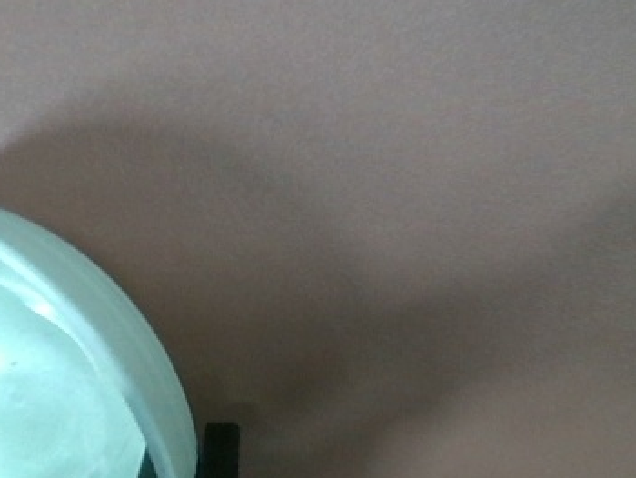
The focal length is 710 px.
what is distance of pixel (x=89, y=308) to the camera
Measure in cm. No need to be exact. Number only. 13
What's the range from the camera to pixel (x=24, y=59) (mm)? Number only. 175
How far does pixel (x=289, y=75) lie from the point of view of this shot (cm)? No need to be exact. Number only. 17
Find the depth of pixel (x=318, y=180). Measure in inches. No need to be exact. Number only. 7
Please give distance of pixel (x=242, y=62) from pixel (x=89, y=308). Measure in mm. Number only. 74
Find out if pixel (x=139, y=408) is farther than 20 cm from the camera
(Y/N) N
